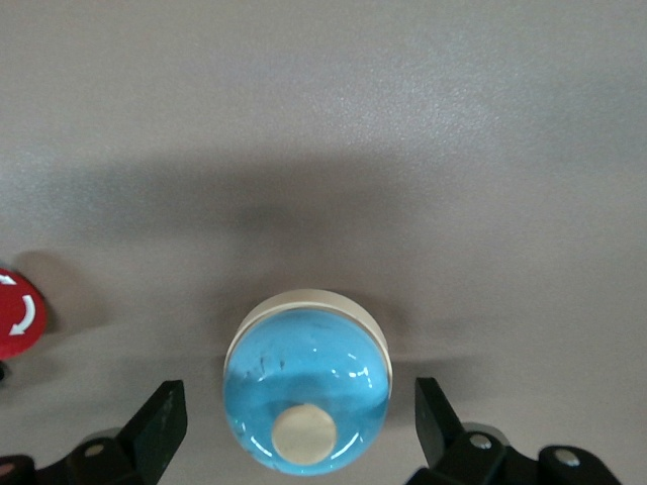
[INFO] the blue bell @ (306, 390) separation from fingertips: 46 mm.
